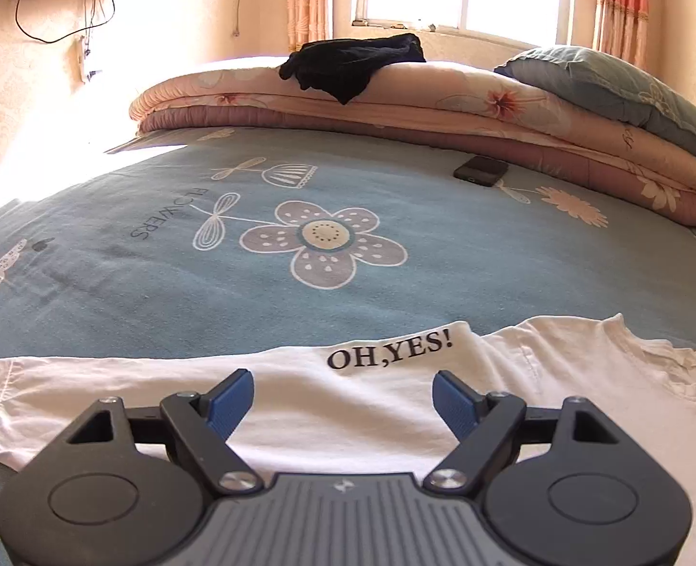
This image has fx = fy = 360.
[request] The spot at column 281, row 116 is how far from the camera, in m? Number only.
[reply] 0.802
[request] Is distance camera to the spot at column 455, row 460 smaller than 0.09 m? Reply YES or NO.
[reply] YES.
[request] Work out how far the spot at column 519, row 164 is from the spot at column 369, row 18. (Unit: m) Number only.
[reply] 1.963
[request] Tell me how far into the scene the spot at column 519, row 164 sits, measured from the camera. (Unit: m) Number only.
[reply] 0.719
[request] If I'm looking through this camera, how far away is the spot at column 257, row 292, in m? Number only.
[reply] 0.306
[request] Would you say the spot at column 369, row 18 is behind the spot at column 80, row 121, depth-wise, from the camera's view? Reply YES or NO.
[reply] YES.
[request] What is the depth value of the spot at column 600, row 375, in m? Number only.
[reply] 0.240
